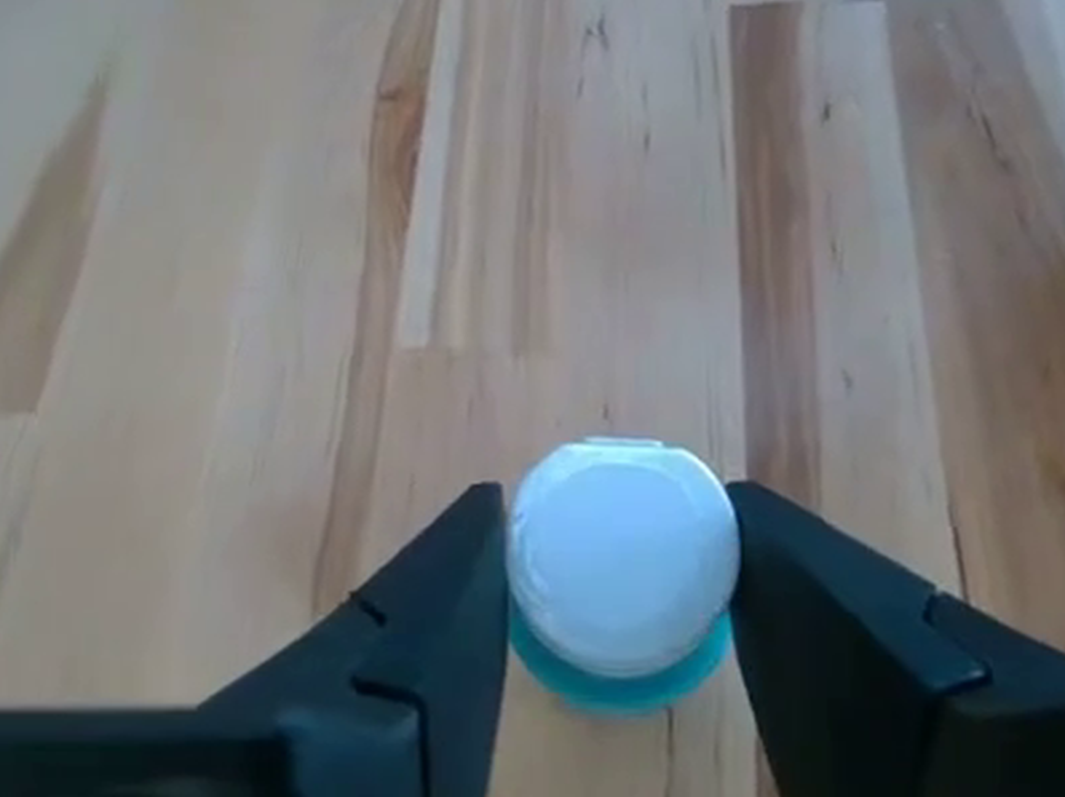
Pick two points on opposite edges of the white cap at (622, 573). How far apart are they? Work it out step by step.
Physical size ≈ 2.6 cm
Endpoints: (622, 439), (622, 675)
Size in the image = 675 − 439 = 236 px
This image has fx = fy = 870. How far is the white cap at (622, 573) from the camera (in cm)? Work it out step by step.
Depth = focal length × physical size ÷ size in the image = 870 × 2.6 ÷ 236 = 9.6 cm
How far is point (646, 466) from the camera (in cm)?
9.8
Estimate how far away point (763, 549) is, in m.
0.086
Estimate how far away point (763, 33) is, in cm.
25.2
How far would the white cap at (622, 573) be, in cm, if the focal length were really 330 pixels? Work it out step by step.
Depth = focal length × physical size ÷ size in the image = 330 × 2.6 ÷ 236 = 3.6 cm
